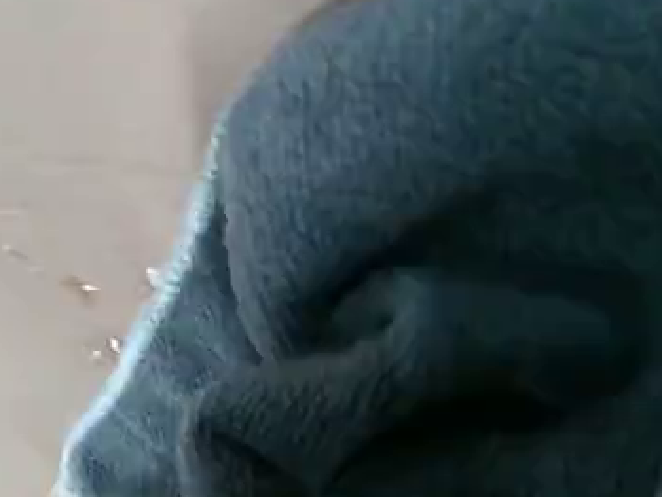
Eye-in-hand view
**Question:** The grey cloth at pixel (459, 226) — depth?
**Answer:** 4.3 in.

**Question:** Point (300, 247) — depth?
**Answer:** 4.4 in.

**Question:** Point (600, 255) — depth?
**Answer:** 4.2 in.

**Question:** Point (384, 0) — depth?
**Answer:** 4.0 in.

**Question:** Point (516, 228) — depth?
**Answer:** 4.3 in.

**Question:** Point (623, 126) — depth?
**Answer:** 3.9 in.

